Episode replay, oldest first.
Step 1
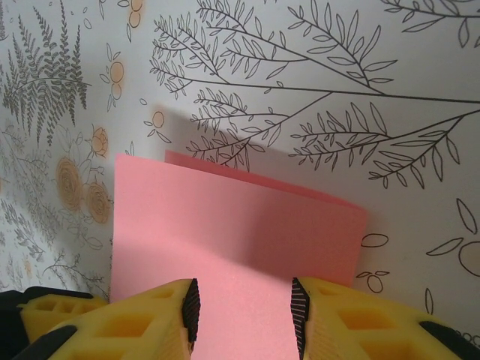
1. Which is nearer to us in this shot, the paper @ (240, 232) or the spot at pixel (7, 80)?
the paper @ (240, 232)
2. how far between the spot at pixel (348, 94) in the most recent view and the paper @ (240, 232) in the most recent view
approx. 6.4cm
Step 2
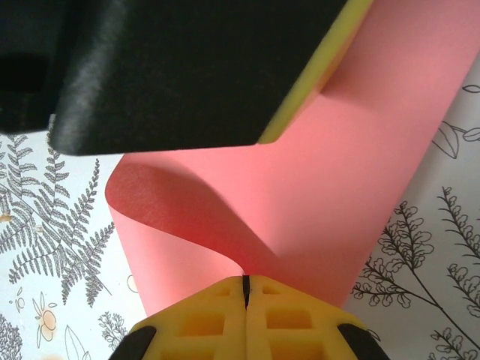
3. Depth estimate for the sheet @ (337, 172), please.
approx. 9.2cm
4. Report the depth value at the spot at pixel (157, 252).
approx. 10.9cm
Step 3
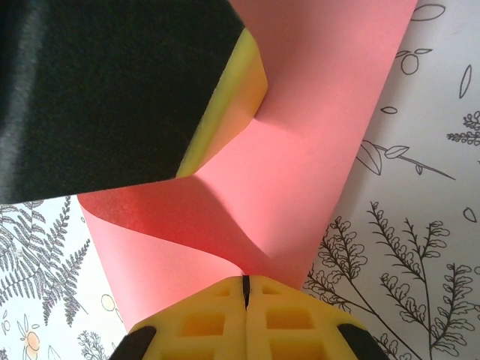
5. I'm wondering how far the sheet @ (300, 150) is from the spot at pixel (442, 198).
approx. 4.2cm
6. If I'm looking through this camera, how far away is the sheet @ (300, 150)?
approx. 9.3cm
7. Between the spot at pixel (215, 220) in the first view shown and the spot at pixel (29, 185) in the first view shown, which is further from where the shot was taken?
the spot at pixel (29, 185) in the first view shown
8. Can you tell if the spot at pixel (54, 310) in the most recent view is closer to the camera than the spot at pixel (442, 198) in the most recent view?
no
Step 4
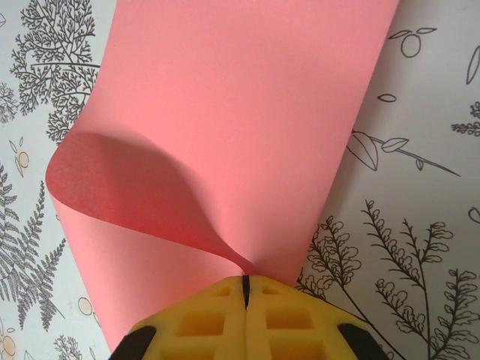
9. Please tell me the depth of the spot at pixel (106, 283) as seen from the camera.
approx. 9.4cm
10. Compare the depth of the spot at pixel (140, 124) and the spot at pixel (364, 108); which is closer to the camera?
the spot at pixel (364, 108)
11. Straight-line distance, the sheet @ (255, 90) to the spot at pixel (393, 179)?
approx. 4.6cm
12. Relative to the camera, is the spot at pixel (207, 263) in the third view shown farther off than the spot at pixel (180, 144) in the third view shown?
yes
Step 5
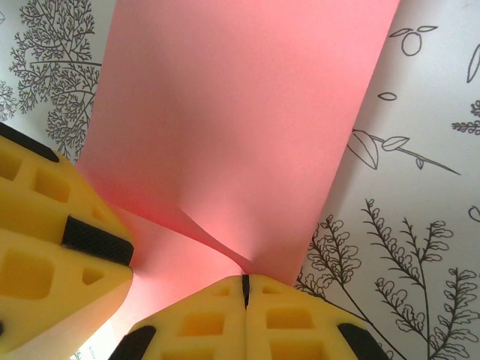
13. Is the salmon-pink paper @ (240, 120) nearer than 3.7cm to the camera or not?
no
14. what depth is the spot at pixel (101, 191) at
approx. 11.4cm
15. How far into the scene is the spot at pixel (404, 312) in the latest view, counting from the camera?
approx. 7.9cm
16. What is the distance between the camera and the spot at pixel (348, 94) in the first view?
approx. 8.9cm
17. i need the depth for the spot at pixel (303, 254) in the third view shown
approx. 9.6cm
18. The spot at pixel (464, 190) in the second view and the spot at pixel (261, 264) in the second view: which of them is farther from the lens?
the spot at pixel (261, 264) in the second view
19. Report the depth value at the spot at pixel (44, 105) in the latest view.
approx. 12.7cm
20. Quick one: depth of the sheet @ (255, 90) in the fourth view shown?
approx. 8.6cm
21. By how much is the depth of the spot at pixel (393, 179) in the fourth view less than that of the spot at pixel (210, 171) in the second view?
3.1cm
